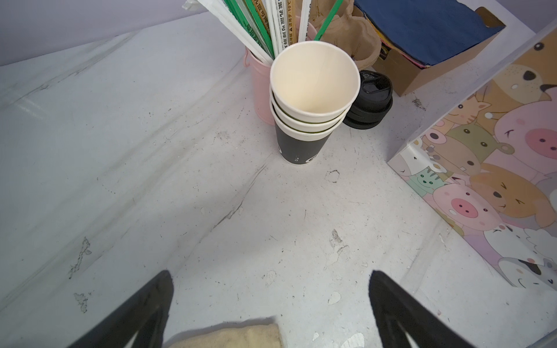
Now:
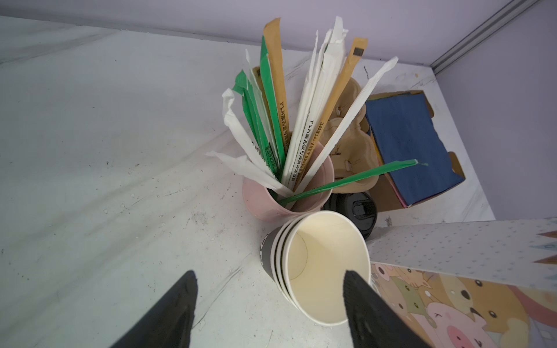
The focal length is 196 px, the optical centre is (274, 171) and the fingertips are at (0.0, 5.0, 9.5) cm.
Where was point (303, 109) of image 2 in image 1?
out of view
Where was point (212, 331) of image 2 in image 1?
[250, 214]
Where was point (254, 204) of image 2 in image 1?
[265, 108]
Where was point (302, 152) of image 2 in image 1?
[283, 27]
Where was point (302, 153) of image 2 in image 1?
[284, 27]
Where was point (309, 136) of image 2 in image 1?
[284, 12]
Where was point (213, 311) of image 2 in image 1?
[248, 199]
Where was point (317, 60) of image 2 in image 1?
out of view
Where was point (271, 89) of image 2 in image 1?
out of view
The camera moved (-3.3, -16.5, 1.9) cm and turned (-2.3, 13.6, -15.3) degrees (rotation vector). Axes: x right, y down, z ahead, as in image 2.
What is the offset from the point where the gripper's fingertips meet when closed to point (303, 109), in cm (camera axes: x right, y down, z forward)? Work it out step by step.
Same point in image 1: out of view, so can't triangulate
Depth ≈ 18.9 cm
Right of the camera ≈ 2.8 cm
Down from the camera ≈ -5.6 cm
From the fingertips = (right, down, depth) − fingertips = (2.8, -5.6, 18.9) − (0.0, 5.0, 9.5) = (2.8, -10.6, 9.4) cm
Between the fingers? no
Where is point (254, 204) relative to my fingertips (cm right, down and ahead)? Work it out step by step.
Same point in image 1: (265, 108)
Lens distortion: small
Without the rotation = (265, 108) rotated by (2.3, -13.6, 15.3) degrees = (236, 91)
Shift in y = 91 − 204 = -113 px
Pixels from centre = 91 − 171 = -80 px
Depth = (focal length × move down − pixels from centre × move ahead) ÷ shift = (196 × (-16.5) − (-80) × 1.9) ÷ (-113) = (-3234 − (-152)) ÷ (-113) = -3082 ÷ (-113) = 27.3 cm
Right of the camera ≈ -2.7 cm
Down from the camera ≈ 4.2 cm
From the fingertips = (right, down, depth) − fingertips = (-2.7, 4.2, 27.3) − (0.0, 5.0, 9.5) = (-2.7, -0.8, 17.8) cm
Between the fingers? no
